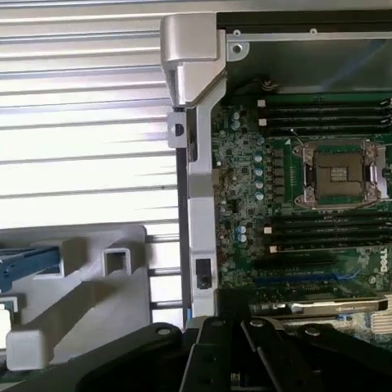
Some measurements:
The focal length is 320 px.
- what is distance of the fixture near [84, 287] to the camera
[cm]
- Roughly 35.8 cm.
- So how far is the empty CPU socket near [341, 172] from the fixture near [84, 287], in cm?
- Approximately 31.4 cm.
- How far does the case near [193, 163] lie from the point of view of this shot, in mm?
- 223 mm or so.
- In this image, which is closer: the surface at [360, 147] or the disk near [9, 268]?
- The closer one is the disk near [9, 268].
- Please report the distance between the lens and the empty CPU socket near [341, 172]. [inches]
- 14.0 in or so.
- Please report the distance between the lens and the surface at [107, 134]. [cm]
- Somewhere near 37.6 cm.
